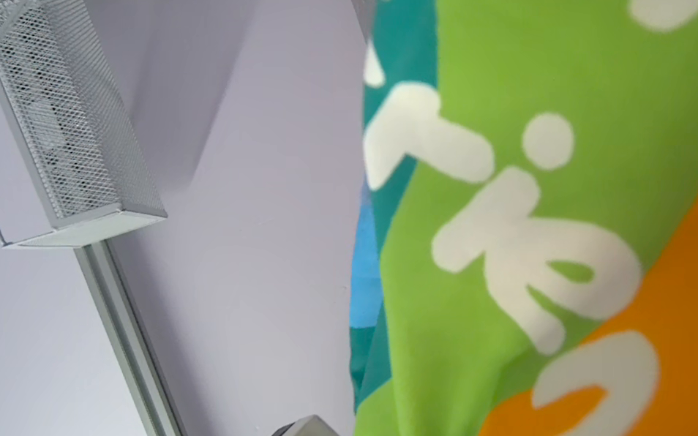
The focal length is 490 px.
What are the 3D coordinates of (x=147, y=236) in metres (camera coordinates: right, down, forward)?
(-0.234, 0.023, 0.667)

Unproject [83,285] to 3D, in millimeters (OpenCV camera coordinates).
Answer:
(-302, 77, 661)

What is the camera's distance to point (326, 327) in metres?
0.654

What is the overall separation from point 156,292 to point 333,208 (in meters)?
0.234

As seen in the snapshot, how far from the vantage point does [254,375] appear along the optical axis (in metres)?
0.661

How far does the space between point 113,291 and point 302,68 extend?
333 mm

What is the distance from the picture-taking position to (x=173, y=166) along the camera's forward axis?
0.666 m

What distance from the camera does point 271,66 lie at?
654mm

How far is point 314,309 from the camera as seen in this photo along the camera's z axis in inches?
25.78

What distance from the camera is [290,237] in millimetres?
657

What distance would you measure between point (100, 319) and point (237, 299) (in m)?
0.146

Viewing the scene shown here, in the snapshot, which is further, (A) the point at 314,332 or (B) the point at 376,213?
(A) the point at 314,332

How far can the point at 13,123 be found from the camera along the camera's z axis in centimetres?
50.5

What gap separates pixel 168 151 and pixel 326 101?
7.83 inches

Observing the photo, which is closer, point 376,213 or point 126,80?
point 376,213

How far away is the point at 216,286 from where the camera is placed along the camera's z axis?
66.3cm

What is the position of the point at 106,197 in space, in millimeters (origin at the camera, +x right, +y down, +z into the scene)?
(-211, -16, 507)

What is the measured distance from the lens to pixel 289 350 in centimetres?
65.8

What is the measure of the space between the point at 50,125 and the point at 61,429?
35.6 cm

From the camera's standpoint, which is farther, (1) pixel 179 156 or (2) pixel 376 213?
(1) pixel 179 156

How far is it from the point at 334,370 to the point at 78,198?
1.089 ft
